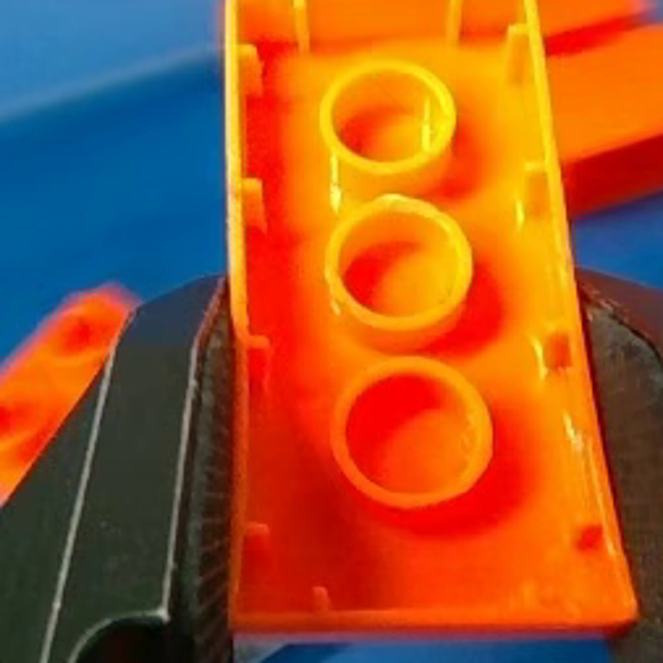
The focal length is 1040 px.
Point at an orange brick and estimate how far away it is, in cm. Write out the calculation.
Location: (417, 438)
Edge pixels: (230, 310), (573, 299)
Size in the image = sqrt((573 - 230)**2 + (310 - 299)**2) = 343 px
Actual size ~ 2.9 cm
Distance = focal length * actual size / size in the image = 1040 * 2.9 / 343 = 8.8 cm
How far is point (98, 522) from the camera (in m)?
0.064
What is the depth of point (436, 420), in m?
0.087
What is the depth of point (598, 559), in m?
0.077
